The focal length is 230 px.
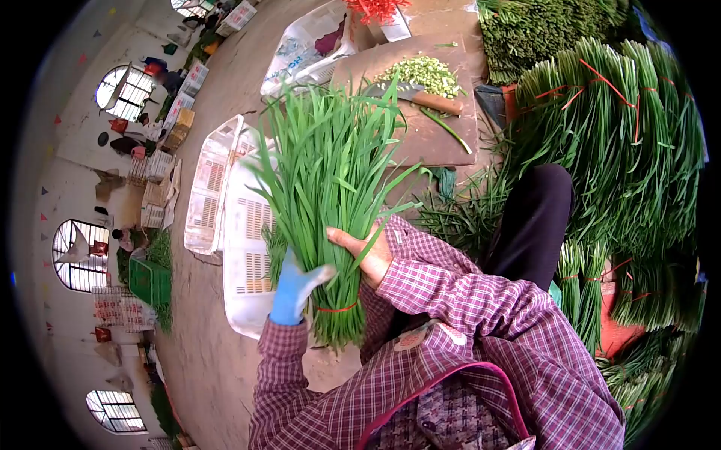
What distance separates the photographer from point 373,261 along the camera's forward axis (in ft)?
1.004

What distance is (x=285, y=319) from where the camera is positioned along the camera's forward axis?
12.41 inches

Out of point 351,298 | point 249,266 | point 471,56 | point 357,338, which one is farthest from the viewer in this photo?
point 249,266

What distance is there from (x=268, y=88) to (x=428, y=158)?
828 millimetres

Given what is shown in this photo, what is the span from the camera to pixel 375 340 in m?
0.454

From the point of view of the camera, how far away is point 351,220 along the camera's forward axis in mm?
321

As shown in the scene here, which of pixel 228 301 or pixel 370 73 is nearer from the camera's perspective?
pixel 370 73

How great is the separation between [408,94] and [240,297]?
0.896 m

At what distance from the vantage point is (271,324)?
1.007 ft

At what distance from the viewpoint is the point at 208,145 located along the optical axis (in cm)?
108.6

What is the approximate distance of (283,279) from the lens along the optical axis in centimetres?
32.9

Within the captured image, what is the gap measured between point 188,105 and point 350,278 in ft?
11.704

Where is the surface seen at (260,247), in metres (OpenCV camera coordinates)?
(-0.443, 0.119, 0.919)

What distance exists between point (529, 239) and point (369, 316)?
1.196 ft

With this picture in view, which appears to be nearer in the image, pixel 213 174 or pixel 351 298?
pixel 351 298

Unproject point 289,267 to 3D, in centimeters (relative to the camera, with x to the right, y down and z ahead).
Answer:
(-11.3, 7.2, 33.5)

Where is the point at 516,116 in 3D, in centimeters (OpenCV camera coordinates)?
(55.2, -37.1, 63.2)

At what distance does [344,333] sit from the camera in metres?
0.389

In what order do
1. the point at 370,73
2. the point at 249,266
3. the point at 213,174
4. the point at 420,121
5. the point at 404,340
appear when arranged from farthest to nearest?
the point at 213,174 > the point at 249,266 > the point at 370,73 > the point at 420,121 > the point at 404,340

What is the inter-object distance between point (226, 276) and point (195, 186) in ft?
2.233

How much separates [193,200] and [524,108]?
1.616 metres

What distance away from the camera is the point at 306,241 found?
0.321 metres
